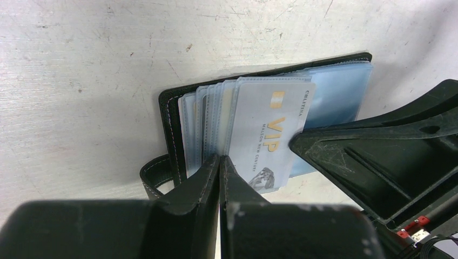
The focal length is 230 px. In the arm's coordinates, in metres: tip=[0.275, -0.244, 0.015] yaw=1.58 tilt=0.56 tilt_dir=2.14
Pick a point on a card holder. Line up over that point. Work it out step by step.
Card holder: at (166, 169)
Spot straight below the gripper: (213, 149)
Gap right in the picture ~ -0.033 m
Gap up in the picture ~ -0.002 m
Picture right, in the arm's axes = (cos(yaw), sin(yaw)) = (cos(1.58), sin(1.58)) = (-0.009, 1.000)
Picture up, in the arm's axes = (-sin(yaw), cos(yaw)) = (-1.000, -0.009)
Move = gap right * picture right + gap up * picture up = -0.033 * (-0.009, 1.000) + (-0.002) * (-1.000, -0.009) = (0.002, -0.033) m
Goal = tip + move = (0.275, -0.244) + (0.002, -0.033) = (0.277, -0.277) m
Length of the move = sqrt(0.002**2 + (-0.033)**2) = 0.033 m
Lined up before moving (within 0.02 m)? 0.033 >= 0.02, so no
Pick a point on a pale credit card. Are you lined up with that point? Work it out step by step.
Pale credit card: at (272, 108)
Spot straight below the gripper: (213, 149)
Gap right in the picture ~ 0.034 m
Gap up in the picture ~ 0.030 m
Picture right, in the arm's axes = (cos(yaw), sin(yaw)) = (cos(1.58), sin(1.58)) = (-0.009, 1.000)
Picture up, in the arm's axes = (-sin(yaw), cos(yaw)) = (-1.000, -0.009)
Move = gap right * picture right + gap up * picture up = 0.034 * (-0.009, 1.000) + 0.030 * (-1.000, -0.009) = (-0.030, 0.034) m
Goal = tip + move = (0.275, -0.244) + (-0.030, 0.034) = (0.245, -0.210) m
Length of the move = sqrt((-0.030)**2 + 0.034**2) = 0.045 m
Lined up (within 0.02 m)? 0.045 >= 0.02, so no
